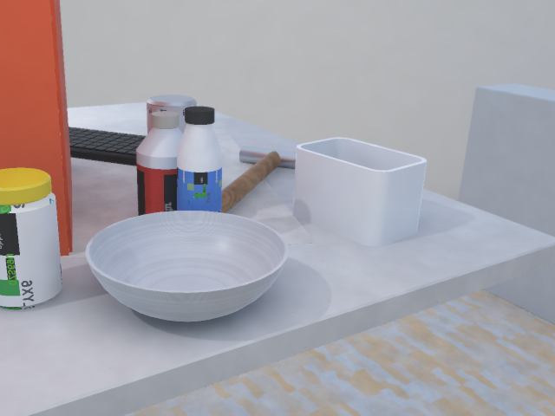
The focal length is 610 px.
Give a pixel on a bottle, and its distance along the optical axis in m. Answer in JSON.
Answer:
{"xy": [199, 163], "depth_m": 0.614}

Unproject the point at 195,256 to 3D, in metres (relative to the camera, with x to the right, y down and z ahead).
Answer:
(-0.081, 0.048, 0.604)

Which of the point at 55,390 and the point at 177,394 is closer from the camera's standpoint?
the point at 55,390

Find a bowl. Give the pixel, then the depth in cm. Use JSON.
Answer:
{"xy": [186, 263], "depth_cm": 59.9}

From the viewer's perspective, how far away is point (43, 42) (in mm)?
548

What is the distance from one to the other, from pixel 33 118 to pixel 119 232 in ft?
0.44

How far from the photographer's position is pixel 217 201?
25.18 inches

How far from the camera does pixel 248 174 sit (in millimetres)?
831

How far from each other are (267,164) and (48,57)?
1.310 feet

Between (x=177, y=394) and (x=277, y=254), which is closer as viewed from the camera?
(x=177, y=394)

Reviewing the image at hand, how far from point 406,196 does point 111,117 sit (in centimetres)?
76.1

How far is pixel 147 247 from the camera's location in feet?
1.95

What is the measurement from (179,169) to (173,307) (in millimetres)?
200

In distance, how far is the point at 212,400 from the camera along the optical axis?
161.2 cm

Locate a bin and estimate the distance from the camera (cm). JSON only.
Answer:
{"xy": [358, 190], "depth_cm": 67.6}

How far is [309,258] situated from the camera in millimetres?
647

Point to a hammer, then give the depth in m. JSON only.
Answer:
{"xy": [255, 172], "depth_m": 0.850}

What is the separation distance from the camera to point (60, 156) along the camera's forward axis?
0.59 meters

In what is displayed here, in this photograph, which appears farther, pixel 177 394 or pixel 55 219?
pixel 55 219

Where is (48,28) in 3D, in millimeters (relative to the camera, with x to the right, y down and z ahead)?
(-207, -162, 545)

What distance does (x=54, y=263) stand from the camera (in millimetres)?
523
